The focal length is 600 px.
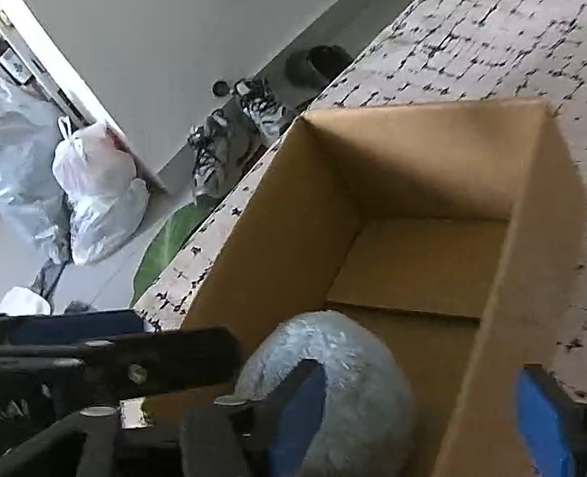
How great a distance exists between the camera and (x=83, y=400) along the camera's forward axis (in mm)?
141

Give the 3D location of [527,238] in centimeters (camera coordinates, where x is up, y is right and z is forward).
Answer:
(0.0, 9.9, 24.2)

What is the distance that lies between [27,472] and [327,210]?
0.32m

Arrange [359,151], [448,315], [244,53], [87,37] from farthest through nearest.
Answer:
[244,53] > [87,37] > [359,151] > [448,315]

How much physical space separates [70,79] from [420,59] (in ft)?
3.62

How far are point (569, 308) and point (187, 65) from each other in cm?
131.4

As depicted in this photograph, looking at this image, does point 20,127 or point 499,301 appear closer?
point 499,301

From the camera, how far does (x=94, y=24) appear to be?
4.178ft

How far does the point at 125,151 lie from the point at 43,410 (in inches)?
54.89

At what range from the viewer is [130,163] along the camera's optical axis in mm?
1459

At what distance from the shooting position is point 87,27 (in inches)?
49.85

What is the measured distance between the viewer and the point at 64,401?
13.7 cm

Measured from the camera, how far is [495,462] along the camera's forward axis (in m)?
0.22

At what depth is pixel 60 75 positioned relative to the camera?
138.0cm

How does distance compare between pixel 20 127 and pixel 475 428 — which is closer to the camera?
pixel 475 428

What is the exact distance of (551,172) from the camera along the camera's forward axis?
26.4cm

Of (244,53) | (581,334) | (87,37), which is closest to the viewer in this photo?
(581,334)

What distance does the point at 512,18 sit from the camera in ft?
1.58

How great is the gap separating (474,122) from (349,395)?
0.15 meters

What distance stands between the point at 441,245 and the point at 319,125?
0.10m

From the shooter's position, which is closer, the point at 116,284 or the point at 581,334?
the point at 581,334

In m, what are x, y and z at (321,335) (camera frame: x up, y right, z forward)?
(-0.045, 0.012, 0.281)

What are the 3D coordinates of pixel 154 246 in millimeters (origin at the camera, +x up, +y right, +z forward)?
(-19, -333, 1409)
